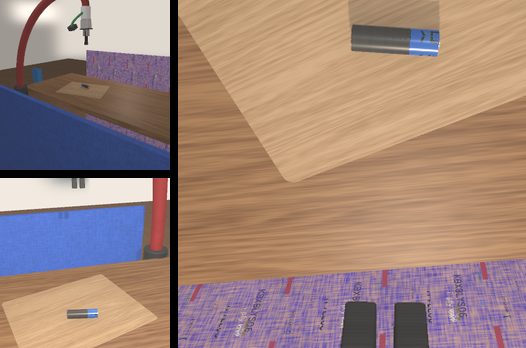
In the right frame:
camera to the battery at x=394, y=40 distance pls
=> 36.1 centimeters.
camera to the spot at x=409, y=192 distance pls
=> 45.8 centimeters.
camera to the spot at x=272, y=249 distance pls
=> 51.3 centimeters.
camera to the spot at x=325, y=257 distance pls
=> 51.2 centimeters.
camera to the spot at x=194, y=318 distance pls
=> 86.1 centimeters.
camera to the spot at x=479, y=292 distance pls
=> 79.2 centimeters.
